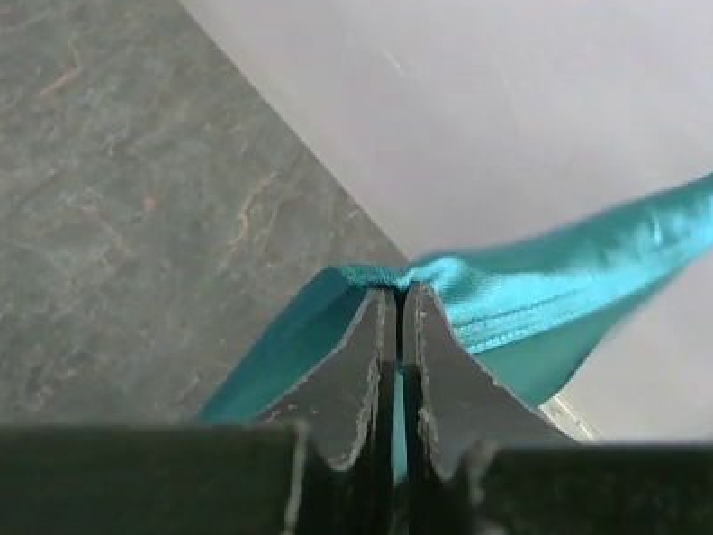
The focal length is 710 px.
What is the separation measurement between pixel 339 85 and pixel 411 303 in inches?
34.24

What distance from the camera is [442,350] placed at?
107 mm

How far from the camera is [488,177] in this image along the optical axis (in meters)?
0.895

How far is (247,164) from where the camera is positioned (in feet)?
2.948

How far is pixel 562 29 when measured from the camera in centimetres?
76.7

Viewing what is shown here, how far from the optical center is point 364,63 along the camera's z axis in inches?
36.49

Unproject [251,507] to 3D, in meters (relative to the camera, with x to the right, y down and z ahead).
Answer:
(-0.005, 0.011, 0.033)

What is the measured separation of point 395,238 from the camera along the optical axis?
976 millimetres

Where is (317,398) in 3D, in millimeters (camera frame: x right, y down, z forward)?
(-5, 16, 89)

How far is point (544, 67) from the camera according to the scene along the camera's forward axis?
31.36 inches

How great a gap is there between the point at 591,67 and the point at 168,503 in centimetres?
81.9

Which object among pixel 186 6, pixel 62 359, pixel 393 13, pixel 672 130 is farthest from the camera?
pixel 186 6

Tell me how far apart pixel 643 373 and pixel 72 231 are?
2.299 feet

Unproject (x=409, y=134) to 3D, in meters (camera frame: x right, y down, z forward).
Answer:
(0.072, -0.179, 0.934)

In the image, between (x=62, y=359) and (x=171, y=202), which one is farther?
(x=171, y=202)

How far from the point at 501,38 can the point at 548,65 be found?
0.065 meters

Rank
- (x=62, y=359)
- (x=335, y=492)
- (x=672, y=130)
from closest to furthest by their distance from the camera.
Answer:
(x=335, y=492) → (x=62, y=359) → (x=672, y=130)

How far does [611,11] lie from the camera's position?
730 mm

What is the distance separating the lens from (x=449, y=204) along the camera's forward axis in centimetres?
94.5

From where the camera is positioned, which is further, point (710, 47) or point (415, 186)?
point (415, 186)

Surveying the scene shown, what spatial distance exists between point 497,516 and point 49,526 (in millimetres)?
20

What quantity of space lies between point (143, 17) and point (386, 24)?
1.075 ft

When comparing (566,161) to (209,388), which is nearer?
(209,388)
